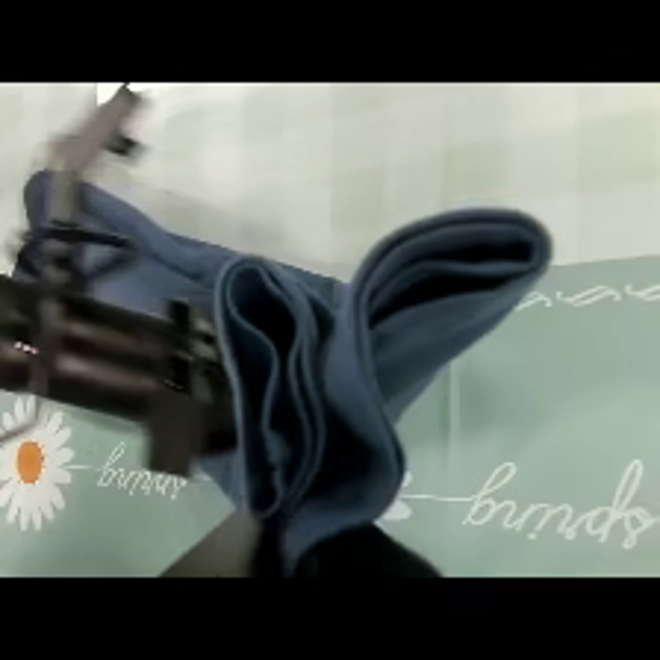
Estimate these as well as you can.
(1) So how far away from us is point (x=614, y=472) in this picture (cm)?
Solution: 35.2 centimetres
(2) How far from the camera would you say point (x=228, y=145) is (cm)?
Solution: 50.9 centimetres
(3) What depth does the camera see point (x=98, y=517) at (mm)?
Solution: 557 millimetres
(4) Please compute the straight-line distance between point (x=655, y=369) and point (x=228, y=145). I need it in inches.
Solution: 13.0 inches
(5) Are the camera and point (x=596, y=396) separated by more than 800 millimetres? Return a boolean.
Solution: false
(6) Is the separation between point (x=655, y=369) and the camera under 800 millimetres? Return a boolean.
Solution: true
